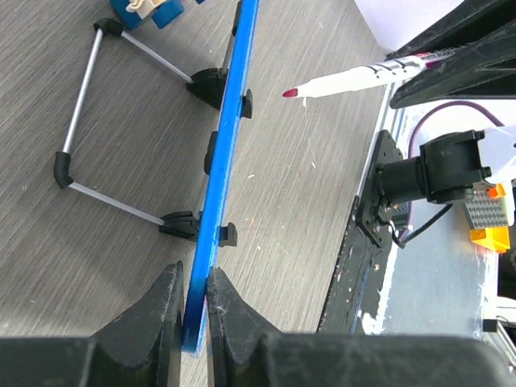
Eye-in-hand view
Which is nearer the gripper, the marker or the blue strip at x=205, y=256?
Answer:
Of the blue strip at x=205, y=256 and the marker, the one with less distance to the fingertips is the blue strip.
